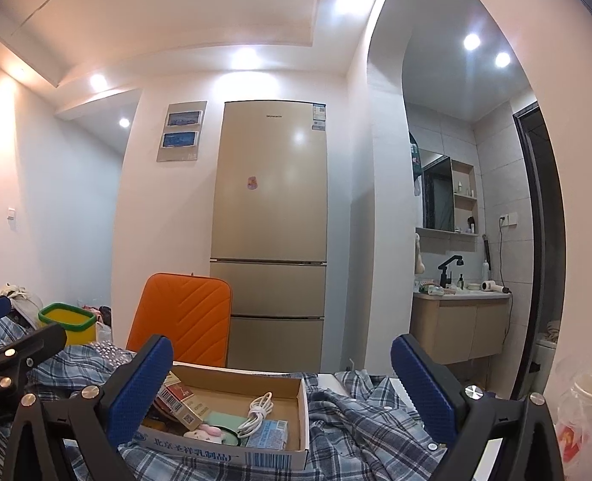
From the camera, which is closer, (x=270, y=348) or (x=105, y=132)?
(x=270, y=348)

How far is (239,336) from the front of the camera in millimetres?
1099

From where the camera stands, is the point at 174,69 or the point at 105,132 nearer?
the point at 174,69

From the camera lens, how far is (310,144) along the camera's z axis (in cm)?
120.4

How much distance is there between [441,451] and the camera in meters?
0.204

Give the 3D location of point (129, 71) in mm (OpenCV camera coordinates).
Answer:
(-1382, -1487, 1551)

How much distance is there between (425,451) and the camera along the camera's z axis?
0.190m

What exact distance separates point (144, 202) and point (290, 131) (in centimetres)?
114.6

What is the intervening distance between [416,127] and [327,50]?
0.907 m

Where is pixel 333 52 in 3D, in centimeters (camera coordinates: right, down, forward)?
(28.7, -137.3, 153.4)

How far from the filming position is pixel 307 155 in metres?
1.197

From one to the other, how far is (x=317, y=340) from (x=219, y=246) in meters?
0.609

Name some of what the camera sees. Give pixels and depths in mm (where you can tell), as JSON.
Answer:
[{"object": "open cardboard box", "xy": [219, 454], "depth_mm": 198}, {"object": "plastic jar", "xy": [590, 420]}, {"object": "small pink plush toy", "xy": [209, 432], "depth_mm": 223}]

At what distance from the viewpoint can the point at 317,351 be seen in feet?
3.668

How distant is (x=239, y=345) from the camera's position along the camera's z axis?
1095 millimetres

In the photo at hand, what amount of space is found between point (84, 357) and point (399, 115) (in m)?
1.709

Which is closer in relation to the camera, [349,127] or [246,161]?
[246,161]

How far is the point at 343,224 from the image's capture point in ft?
5.611
